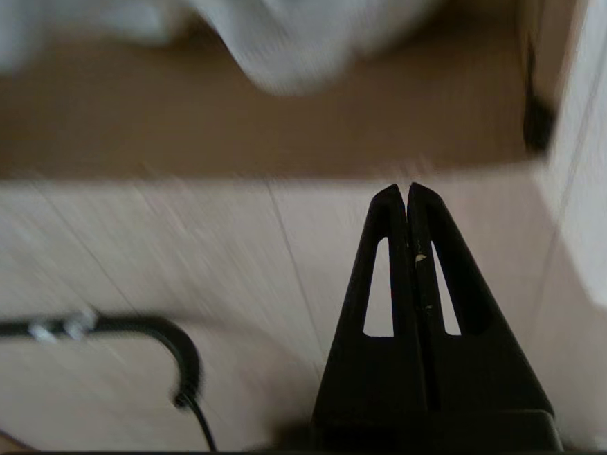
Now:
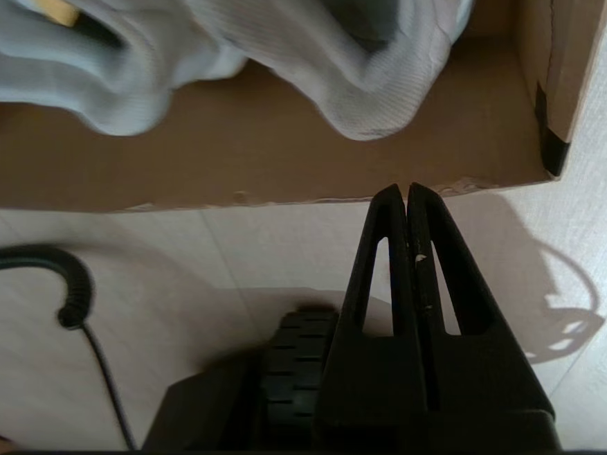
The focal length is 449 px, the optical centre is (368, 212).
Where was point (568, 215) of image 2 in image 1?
out of view
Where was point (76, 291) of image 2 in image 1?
[186, 370]
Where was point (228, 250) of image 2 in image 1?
[323, 331]
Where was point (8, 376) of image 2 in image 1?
[92, 421]
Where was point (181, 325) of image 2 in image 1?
[264, 392]
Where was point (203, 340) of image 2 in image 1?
[283, 407]
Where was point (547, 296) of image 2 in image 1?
out of view
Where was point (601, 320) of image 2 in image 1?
out of view
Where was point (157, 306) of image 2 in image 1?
[245, 374]
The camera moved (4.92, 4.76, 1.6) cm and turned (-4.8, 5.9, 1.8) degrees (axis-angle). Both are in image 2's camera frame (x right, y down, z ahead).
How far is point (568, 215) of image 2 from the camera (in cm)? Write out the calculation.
In image 1: out of view, so can't triangulate
Depth ≈ 36.8 cm
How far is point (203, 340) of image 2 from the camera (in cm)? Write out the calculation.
In image 1: (283, 407)
Lens distortion: small
With the camera's turn undone = (283, 407) rotated by (4.8, -5.9, -1.8) degrees = (243, 371)
Parallax in x = 243 - 203 = 40 px
Pixels from centre = 243 - 368 = -125 px
Depth = (focal length × move right - pixels from centre × move ahead) / parallax = (449 × 4.92 - (-125) × 1.6) / 40 = (2209.08 - (-200)) / 40 = 2409.08 / 40 = 60.2 cm
